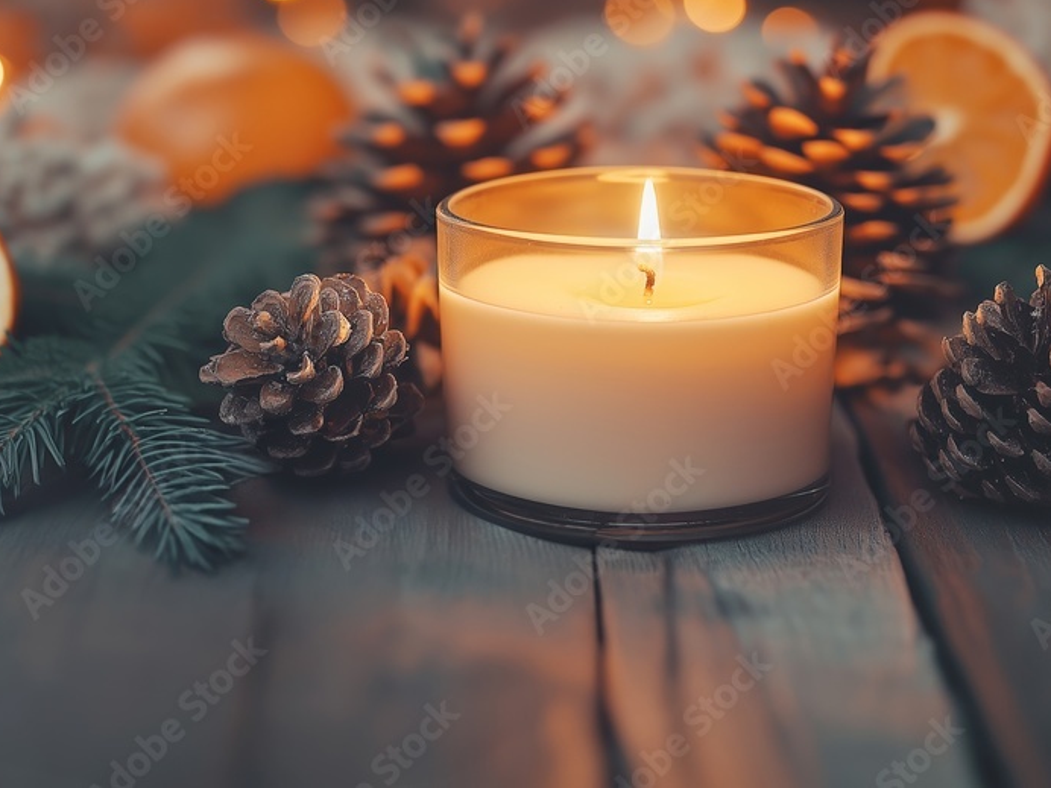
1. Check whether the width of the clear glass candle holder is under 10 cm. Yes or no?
yes
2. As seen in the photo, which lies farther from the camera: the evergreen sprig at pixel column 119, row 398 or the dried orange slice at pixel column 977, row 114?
My answer is the dried orange slice.
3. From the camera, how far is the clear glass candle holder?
Depth: 41 cm.
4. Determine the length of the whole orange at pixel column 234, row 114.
It comes to about 7 cm.
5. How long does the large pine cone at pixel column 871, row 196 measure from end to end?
Probably 8 cm.
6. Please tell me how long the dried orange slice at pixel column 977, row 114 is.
Best guess, 6 cm.
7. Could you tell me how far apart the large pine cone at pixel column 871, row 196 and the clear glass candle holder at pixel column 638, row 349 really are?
My estimate is 10 cm.
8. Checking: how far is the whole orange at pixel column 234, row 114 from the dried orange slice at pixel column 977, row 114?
About 21 cm, straight-line.
